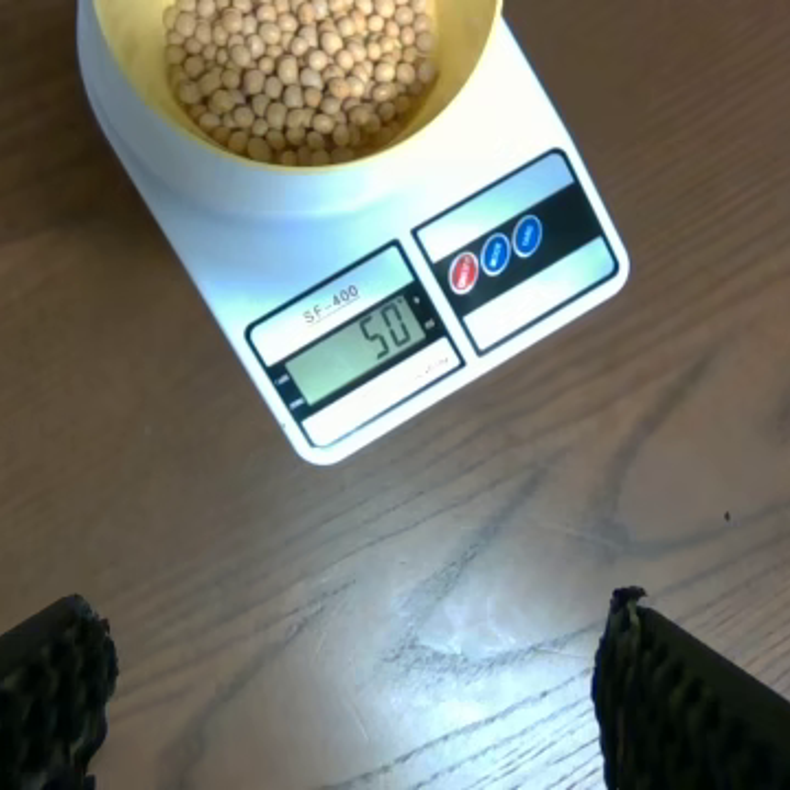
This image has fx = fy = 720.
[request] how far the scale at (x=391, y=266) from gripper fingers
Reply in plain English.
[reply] The scale at (x=391, y=266) is located 0.192 metres from the end effector's fingertips.
